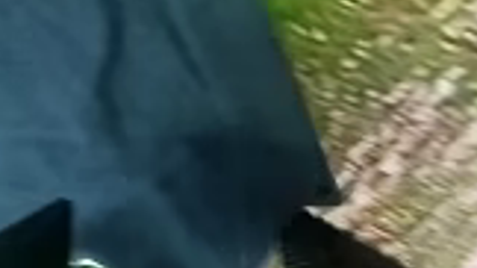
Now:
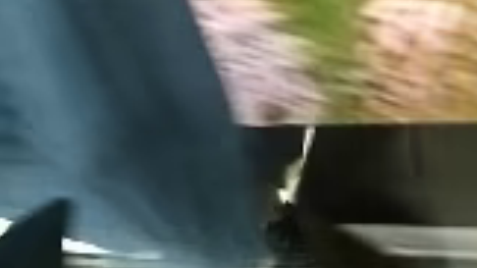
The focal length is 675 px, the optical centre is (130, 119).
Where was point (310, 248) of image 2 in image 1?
on the gripper
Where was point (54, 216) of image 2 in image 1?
on the gripper
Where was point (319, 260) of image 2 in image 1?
on the gripper
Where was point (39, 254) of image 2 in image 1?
on the gripper
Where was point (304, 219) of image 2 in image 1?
on the gripper
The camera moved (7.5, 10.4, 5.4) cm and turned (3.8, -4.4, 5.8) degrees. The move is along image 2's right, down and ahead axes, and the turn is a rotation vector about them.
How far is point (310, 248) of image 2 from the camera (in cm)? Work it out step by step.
Match in image 1: it moves with the camera, so can't triangulate
Depth: about 14.0 cm
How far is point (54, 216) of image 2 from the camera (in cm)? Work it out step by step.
Match in image 1: it moves with the camera, so can't triangulate
Depth: about 15.1 cm
